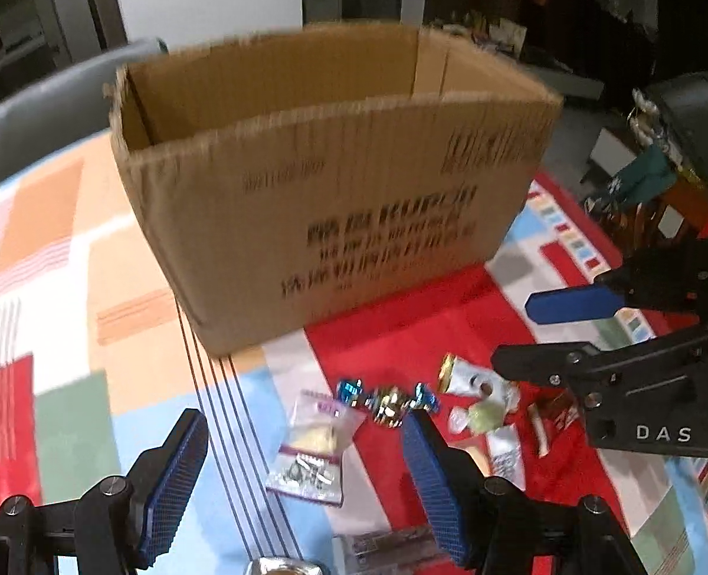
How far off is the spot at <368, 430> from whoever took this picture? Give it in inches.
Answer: ~8.0 in.
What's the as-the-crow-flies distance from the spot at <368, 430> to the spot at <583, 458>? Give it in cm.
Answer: ~16.1 cm.
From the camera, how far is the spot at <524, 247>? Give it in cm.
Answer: ~31.1 cm.
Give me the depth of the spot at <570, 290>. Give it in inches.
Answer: ~6.6 in.
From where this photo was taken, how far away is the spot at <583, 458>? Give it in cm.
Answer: ~19.9 cm.
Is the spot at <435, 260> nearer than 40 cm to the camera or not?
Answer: Yes.
